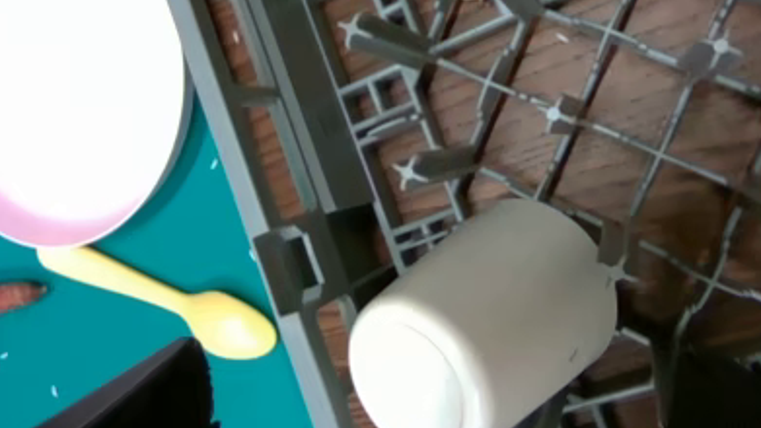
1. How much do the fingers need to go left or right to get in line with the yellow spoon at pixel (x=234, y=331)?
left 0.107 meters
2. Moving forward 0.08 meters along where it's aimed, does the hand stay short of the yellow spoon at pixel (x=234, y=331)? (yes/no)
yes
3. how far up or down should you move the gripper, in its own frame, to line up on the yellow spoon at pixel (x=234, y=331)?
down 0.154 meters
